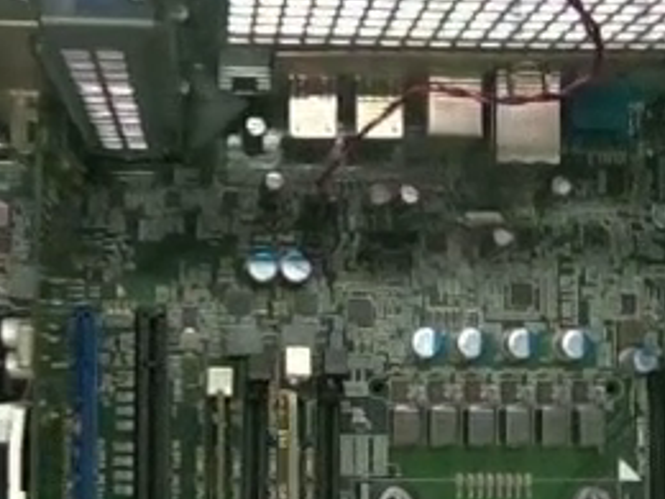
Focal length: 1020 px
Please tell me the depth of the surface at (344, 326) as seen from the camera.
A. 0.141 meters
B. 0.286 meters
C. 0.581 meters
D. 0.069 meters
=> B
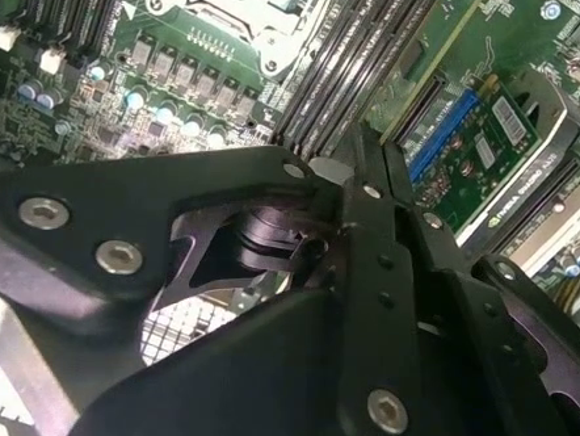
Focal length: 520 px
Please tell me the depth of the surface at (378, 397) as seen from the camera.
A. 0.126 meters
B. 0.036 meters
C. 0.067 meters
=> C
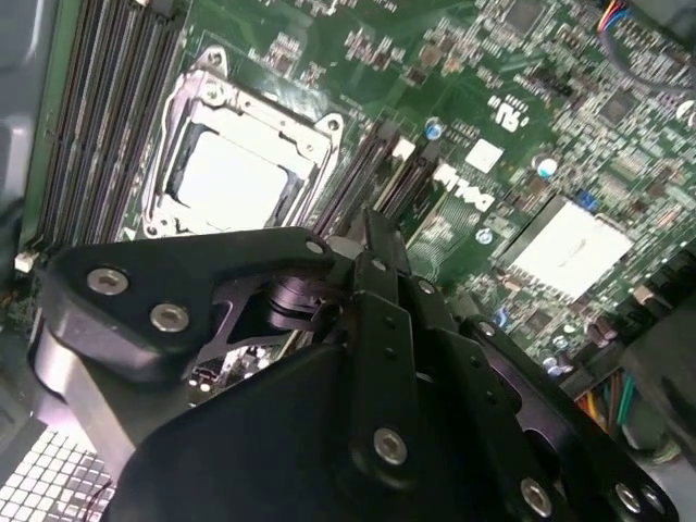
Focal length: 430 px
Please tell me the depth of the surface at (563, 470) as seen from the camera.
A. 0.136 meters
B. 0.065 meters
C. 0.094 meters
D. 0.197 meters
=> C
